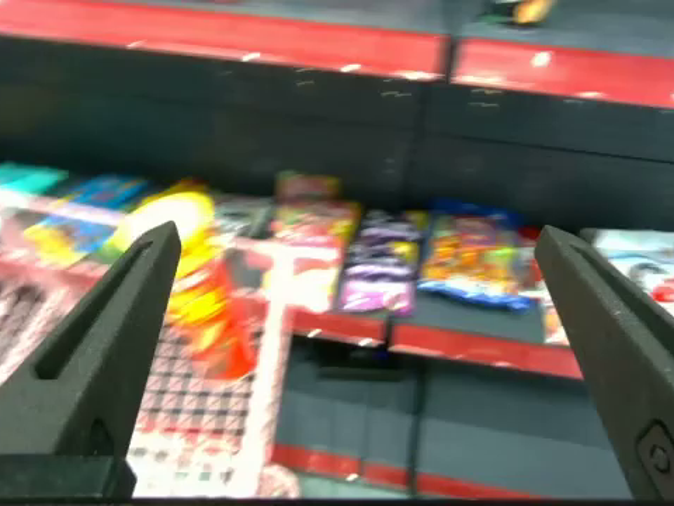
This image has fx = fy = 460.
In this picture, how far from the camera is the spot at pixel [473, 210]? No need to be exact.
about 86 centimeters
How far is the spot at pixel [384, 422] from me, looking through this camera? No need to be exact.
about 101 centimeters
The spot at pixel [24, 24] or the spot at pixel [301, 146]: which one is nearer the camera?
the spot at pixel [24, 24]
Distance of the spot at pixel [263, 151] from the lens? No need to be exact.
about 88 centimeters
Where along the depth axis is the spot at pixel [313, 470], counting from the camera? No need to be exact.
about 93 centimeters
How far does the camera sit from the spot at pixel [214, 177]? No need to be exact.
about 93 centimeters
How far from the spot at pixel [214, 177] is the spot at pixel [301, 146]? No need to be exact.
about 20 centimeters
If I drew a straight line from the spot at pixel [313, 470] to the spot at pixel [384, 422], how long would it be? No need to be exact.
about 18 centimeters
